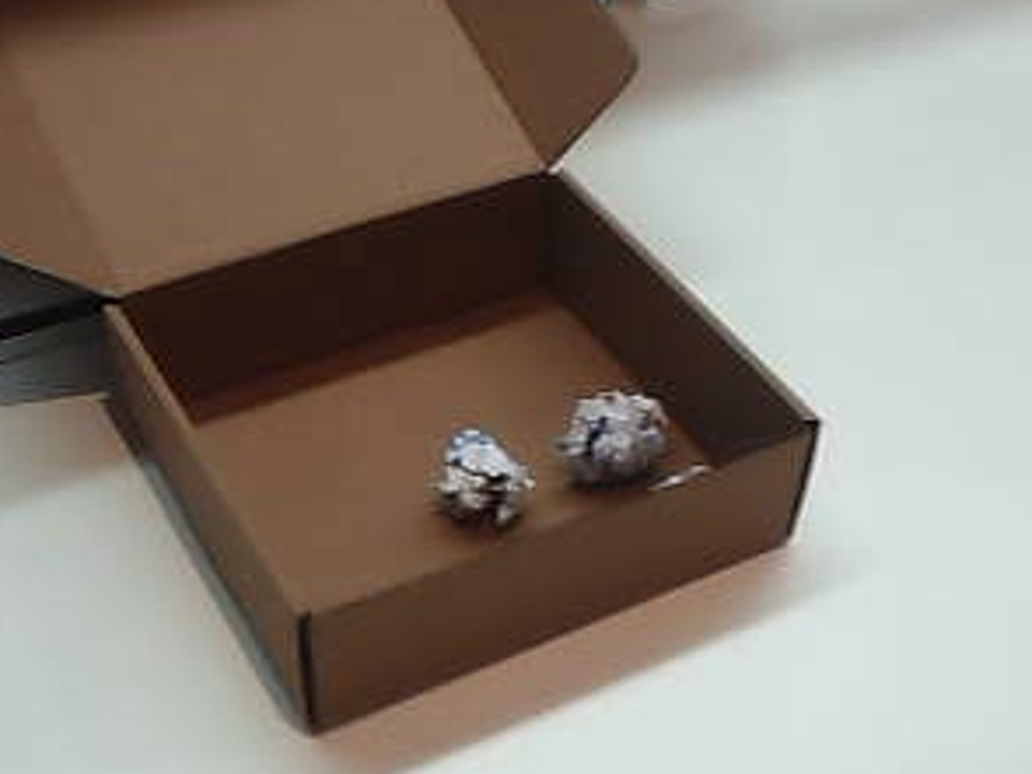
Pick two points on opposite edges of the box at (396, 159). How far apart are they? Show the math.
True span ≈ 24.0 cm
Endpoints: (114, 302), (623, 45)
Apparent span = √((623 − 114)² + (302 − 45)²) = 570 px
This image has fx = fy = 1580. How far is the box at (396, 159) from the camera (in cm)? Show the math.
Depth = focal length × true span ÷ apparent span = 1580 × 24.0 ÷ 570 = 66.5 cm
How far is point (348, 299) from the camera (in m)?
0.670
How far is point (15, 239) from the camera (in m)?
0.594
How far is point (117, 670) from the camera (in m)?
0.564
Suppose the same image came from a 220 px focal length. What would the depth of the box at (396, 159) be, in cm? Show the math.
Depth = focal length × true span ÷ apparent span = 220 × 24.0 ÷ 570 = 9.3 cm
